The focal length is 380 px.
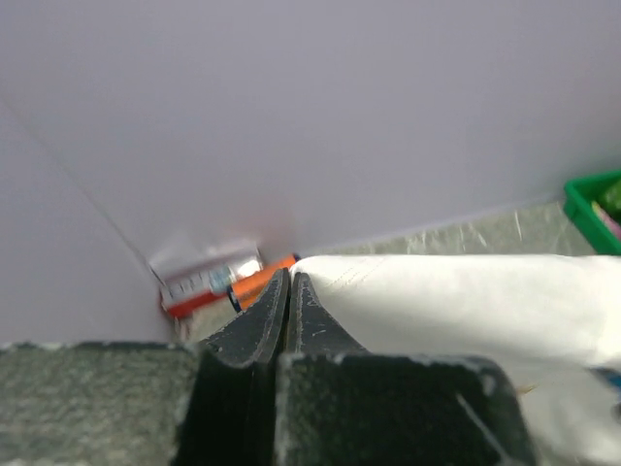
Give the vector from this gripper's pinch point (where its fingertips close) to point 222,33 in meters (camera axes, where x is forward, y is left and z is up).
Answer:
(0.236, 0.082, 0.224)

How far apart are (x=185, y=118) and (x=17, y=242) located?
21.8 centimetres

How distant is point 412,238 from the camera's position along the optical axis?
2.336ft

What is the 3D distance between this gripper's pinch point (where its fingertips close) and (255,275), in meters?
0.508

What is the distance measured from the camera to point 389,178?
60.0cm

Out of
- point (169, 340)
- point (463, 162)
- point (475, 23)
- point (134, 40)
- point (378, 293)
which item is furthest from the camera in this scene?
point (169, 340)

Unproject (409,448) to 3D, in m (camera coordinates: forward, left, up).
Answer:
(0.029, -0.008, -0.016)

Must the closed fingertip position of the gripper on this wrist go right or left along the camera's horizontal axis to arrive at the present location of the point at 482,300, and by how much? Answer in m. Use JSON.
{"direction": "right", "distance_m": 0.086}

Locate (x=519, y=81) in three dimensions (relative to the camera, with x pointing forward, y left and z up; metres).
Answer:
(0.492, -0.276, 0.202)

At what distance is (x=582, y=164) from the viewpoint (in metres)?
0.652

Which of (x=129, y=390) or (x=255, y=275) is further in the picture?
(x=255, y=275)

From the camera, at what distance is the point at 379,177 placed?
1.951ft

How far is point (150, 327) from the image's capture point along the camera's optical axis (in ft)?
1.954

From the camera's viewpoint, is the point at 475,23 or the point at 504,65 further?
the point at 504,65

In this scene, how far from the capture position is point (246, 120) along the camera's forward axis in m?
0.472

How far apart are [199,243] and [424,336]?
52.4 cm

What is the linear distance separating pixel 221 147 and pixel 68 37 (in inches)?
7.66

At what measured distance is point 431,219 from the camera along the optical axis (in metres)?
0.708

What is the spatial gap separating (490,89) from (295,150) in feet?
0.886

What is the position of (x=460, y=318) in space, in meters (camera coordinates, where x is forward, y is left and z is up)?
(0.173, -0.069, -0.038)

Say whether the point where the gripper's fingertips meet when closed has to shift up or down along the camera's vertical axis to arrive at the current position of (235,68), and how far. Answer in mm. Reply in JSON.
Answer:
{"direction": "up", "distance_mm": 201}

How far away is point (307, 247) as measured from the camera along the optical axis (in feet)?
2.325

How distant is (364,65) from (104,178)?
0.363 meters

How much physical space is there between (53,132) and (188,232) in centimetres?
23.7

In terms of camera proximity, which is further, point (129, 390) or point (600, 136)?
point (600, 136)

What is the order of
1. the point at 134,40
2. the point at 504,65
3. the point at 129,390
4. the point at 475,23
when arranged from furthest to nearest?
the point at 504,65, the point at 475,23, the point at 134,40, the point at 129,390

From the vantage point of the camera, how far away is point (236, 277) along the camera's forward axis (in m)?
0.664
